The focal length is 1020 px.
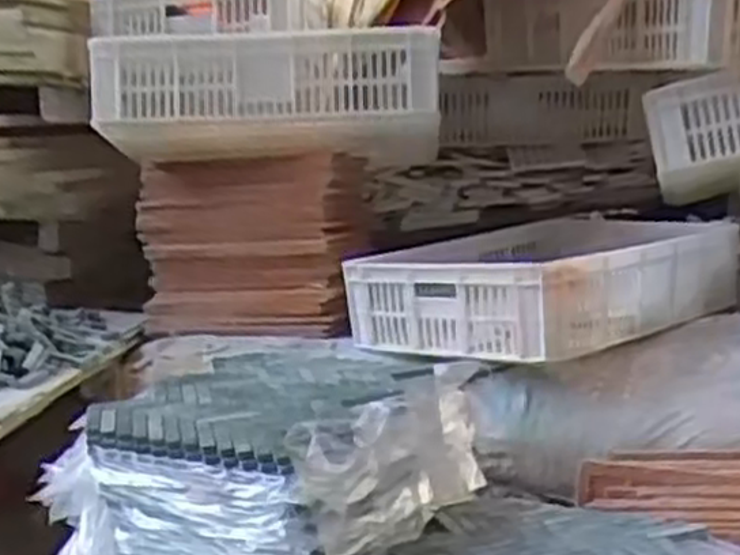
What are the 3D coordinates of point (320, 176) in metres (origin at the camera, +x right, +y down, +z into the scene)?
(-0.073, -0.149, 1.550)

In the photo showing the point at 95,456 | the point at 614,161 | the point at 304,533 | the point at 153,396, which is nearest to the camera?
the point at 304,533

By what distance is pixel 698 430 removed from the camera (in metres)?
1.251

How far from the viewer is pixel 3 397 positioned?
1183 mm

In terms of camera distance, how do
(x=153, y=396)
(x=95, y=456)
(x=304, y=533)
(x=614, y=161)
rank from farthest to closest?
(x=614, y=161)
(x=153, y=396)
(x=95, y=456)
(x=304, y=533)

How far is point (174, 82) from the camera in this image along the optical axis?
4.867ft

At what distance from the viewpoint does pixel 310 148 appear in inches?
62.82

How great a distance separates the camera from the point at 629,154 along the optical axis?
80.82 inches

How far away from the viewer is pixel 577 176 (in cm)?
199.0

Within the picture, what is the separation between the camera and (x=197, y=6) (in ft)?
5.241

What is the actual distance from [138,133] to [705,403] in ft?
2.895

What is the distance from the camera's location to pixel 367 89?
157.6 cm

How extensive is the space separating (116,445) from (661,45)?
1.136 metres

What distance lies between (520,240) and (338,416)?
1.028 meters

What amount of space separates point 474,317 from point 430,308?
61 mm

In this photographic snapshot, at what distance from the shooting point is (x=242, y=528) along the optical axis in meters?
0.799

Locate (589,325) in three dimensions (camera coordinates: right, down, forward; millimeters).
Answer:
(305, 68, 1406)

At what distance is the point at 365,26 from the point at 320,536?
0.971 m

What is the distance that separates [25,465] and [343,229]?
2.090 feet

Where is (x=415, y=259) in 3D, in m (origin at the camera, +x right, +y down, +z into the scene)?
(0.067, -0.025, 1.500)

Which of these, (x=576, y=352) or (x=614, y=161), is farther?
(x=614, y=161)

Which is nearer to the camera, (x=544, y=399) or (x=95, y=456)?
(x=95, y=456)

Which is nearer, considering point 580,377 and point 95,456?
point 95,456
